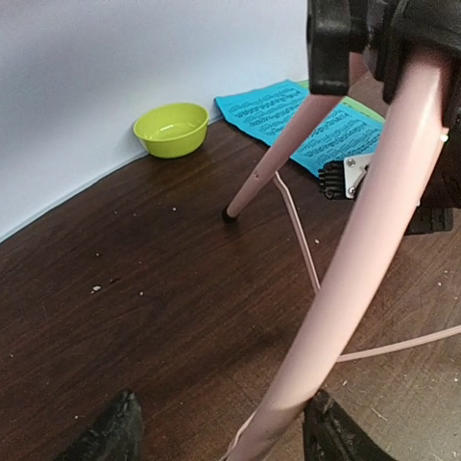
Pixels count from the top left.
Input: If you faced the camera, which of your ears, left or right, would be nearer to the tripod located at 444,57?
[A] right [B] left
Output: B
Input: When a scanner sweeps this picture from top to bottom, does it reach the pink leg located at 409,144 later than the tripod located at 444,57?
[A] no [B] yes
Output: B
